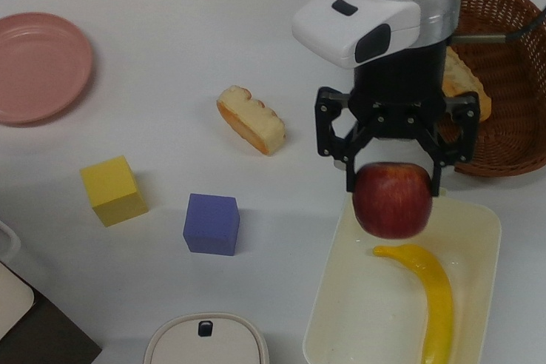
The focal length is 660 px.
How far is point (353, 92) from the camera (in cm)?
56.1
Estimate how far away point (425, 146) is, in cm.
57.7
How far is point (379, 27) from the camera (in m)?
0.46
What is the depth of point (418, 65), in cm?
50.4
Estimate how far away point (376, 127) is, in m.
0.57
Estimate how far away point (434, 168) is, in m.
0.61
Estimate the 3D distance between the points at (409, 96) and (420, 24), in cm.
6.6
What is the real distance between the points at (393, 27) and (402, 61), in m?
0.04
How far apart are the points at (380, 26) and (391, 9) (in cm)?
1.3
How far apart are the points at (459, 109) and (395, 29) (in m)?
0.12
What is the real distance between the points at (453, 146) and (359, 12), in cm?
18.4
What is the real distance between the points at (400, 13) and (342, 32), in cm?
4.4
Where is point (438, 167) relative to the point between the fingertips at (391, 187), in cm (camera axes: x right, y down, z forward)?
3.9, -1.6, -3.6
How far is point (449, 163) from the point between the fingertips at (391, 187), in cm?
6.7
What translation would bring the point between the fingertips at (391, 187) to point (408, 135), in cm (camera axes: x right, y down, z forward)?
0.9, -4.3, -5.7
